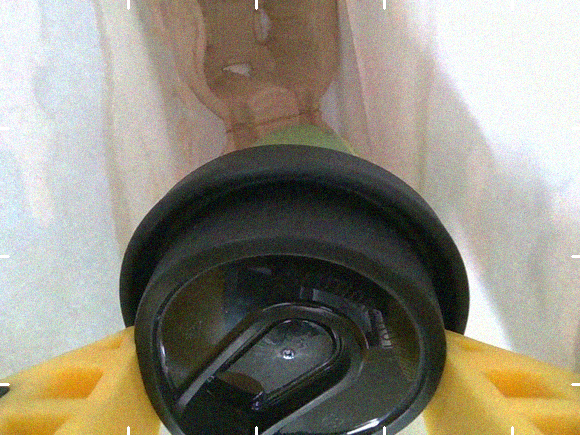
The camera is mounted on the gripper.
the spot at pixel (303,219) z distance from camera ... 6.9 cm
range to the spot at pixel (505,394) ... 6.9 cm
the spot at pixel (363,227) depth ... 7.1 cm
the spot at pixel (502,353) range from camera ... 7.6 cm
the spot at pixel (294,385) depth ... 8.5 cm
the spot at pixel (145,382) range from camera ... 8.0 cm
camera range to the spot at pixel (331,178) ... 7.4 cm
